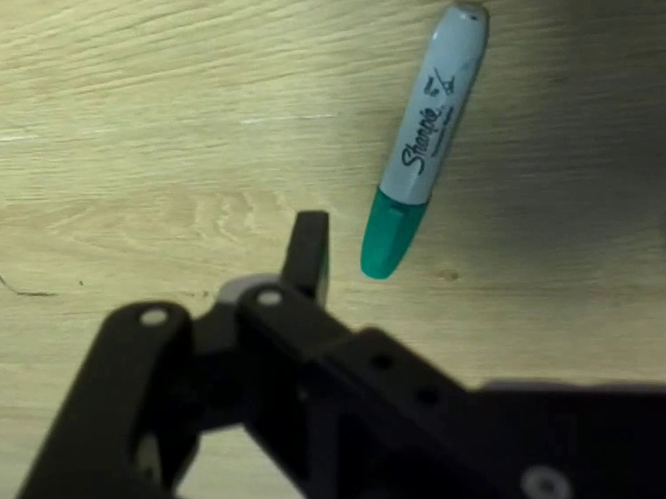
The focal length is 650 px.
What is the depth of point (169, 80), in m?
0.271
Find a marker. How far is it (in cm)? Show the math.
Position in the image: (455, 49)
Edge pixels: (398, 131), (447, 149)
Apparent size = sqrt((447 - 398)^2 + (149 - 131)^2) = 52 px
Physical size ≈ 2.0 cm
Depth = focal length * physical size / apparent size = 650 * 2.0 / 52 = 25.0 cm
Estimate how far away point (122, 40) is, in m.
0.262
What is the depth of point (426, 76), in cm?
24.4
